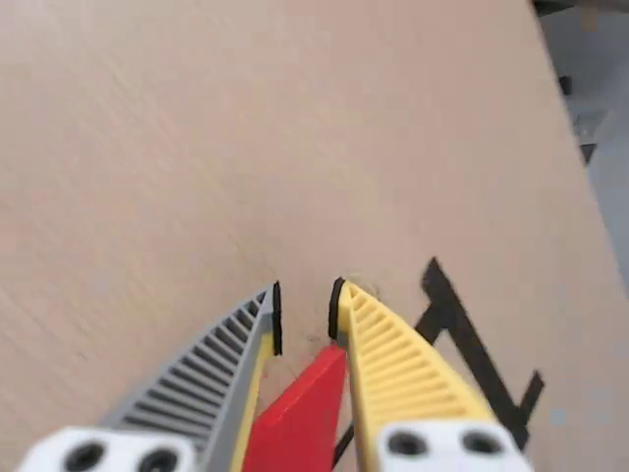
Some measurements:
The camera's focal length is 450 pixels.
[request] Tell me whether point (278, 118) is closer to the camera than point (624, 43).
a) No
b) Yes
[reply] b) Yes
[request] Depth check: which is nearer the camera, point (290, 312) or point (516, 218)?
a) point (516, 218)
b) point (290, 312)
[reply] b) point (290, 312)
[request] Can you tell how far point (199, 233) is from the camera?
a) 4 in
b) 6 in
[reply] b) 6 in
[request] Which is closer to the camera if you compare point (608, 205) and point (58, 288)?
a) point (608, 205)
b) point (58, 288)
[reply] b) point (58, 288)
[request] How long would a straight line from point (278, 118) to point (199, 233) be?
a) 4 in
b) 2 in
[reply] b) 2 in
